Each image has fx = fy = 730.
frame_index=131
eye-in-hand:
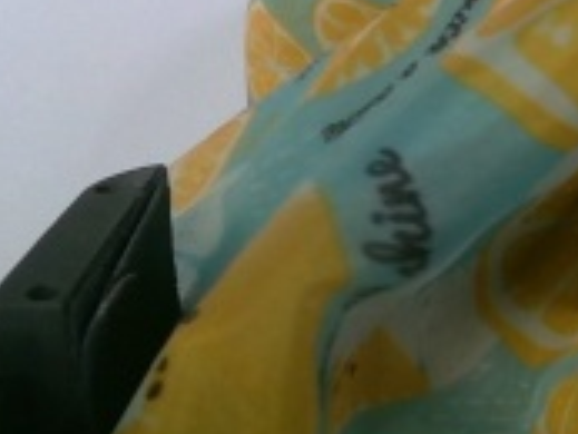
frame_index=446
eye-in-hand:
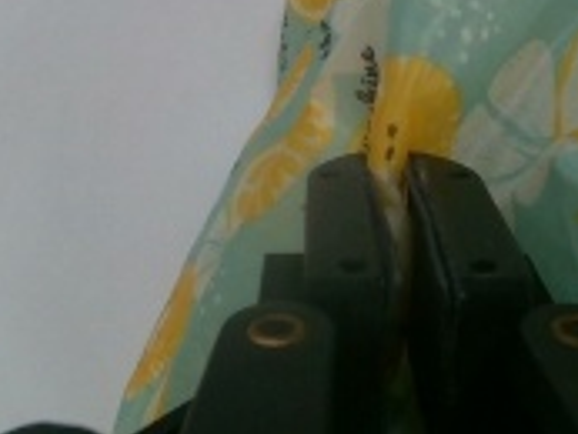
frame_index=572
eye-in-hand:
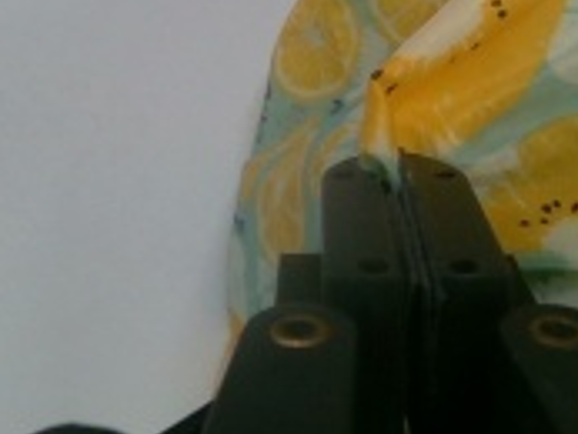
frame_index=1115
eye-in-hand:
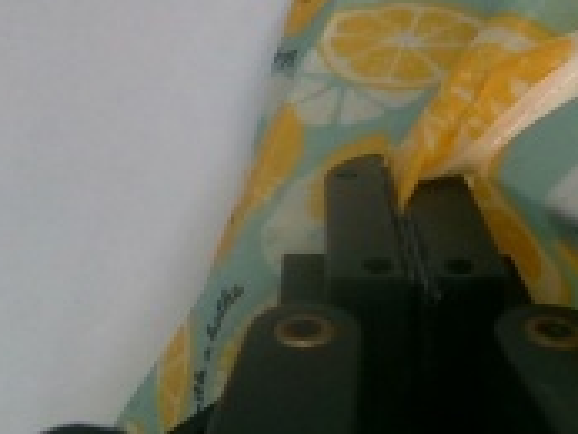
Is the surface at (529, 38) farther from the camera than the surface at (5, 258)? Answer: no
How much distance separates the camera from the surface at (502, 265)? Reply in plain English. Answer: Along the camera's viewing axis, the surface at (502, 265) is 3.1 in out.
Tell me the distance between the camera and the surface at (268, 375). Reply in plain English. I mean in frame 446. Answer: The surface at (268, 375) lies at roughly 2.6 in from the camera.
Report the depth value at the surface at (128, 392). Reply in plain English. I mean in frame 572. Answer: The distance between the lens and the surface at (128, 392) is 12.2 in.
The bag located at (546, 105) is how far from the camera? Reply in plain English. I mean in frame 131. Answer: The depth of the bag located at (546, 105) is 3.0 in.
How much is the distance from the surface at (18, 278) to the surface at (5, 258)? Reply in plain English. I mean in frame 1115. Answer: The real-world distance between the surface at (18, 278) and the surface at (5, 258) is approximately 0.3 in.
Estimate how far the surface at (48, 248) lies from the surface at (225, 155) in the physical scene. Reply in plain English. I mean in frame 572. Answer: The real-world distance between the surface at (225, 155) and the surface at (48, 248) is approximately 3.5 in.
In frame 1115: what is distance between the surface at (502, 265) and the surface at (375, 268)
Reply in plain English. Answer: Measured in 3D, the distance from the surface at (502, 265) to the surface at (375, 268) is 0.6 in.
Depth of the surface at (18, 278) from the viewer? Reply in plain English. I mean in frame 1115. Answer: From where the picture was taken, the surface at (18, 278) is about 9.7 in away.
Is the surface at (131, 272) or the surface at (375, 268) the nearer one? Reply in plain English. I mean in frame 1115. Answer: The surface at (131, 272) and the surface at (375, 268) differ in depth, and the closer of them is the surface at (375, 268).
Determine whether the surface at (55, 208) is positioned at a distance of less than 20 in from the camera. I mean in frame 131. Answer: yes
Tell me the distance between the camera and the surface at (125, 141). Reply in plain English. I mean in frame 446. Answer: In camera coordinates, the surface at (125, 141) has a depth of 13.0 in.
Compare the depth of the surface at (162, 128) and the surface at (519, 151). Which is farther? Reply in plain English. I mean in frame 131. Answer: Between the surface at (162, 128) and the surface at (519, 151), the more distant from the lens is the surface at (162, 128).
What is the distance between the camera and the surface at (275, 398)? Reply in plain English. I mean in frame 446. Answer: In camera coordinates, the surface at (275, 398) has a depth of 2.5 in.
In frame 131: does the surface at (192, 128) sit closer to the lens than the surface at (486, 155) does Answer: no
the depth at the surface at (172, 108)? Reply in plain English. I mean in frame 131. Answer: The camera is separated from the surface at (172, 108) by 12.5 in.
